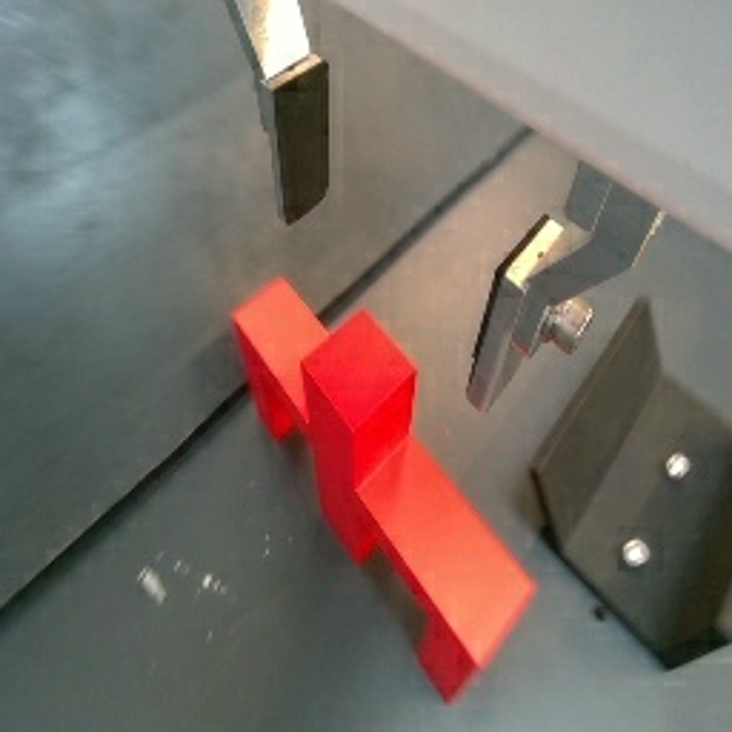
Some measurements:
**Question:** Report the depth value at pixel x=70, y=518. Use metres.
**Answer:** 0.225 metres.

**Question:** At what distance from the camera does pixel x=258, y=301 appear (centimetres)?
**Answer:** 22.0 centimetres.

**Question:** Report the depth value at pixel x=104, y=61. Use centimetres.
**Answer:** 23.6 centimetres.

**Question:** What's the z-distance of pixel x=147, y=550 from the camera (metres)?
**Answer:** 0.232 metres.

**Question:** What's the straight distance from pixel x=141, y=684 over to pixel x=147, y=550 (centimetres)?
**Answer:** 4.9 centimetres.

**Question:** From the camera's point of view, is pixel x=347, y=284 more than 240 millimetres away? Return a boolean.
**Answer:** True

